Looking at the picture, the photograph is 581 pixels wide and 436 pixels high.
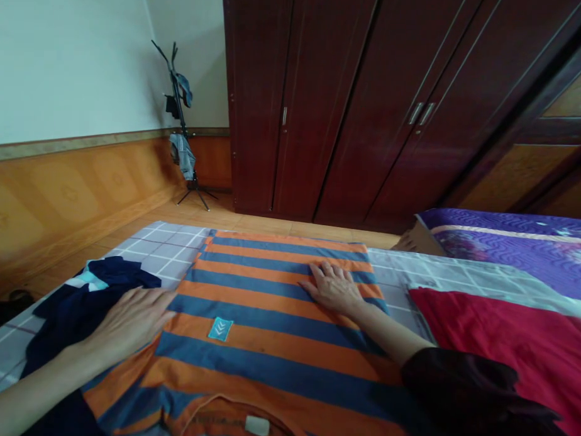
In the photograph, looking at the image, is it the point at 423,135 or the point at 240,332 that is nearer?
the point at 240,332

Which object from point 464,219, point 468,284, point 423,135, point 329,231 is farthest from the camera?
point 329,231

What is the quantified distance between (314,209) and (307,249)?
1290 millimetres

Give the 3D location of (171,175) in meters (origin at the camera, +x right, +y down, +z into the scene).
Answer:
(-1.289, -0.619, 1.899)

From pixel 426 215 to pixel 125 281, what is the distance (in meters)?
1.346

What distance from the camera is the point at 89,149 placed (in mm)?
1059

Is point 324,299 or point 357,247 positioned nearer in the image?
point 324,299

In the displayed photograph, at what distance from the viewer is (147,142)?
59.81 inches

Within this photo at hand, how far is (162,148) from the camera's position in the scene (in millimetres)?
1695

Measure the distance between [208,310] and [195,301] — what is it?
0.034m

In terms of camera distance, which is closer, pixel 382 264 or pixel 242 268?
pixel 242 268

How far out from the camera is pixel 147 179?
160.5 cm

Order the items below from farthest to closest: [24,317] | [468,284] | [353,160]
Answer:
[353,160] → [468,284] → [24,317]

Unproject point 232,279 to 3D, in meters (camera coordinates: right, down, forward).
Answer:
(-0.125, 0.176, 0.412)

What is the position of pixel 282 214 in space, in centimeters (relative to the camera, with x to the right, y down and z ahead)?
(-8.6, -3.9, 188.4)

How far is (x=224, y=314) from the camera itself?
0.343 m

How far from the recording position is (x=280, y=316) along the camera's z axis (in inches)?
14.14

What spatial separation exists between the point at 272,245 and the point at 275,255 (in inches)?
1.79

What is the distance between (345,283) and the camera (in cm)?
41.8

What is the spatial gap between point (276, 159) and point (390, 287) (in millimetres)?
1264

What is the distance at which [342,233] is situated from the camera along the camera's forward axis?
1.861m

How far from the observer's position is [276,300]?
1.252 ft

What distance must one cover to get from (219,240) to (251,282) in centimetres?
19.3
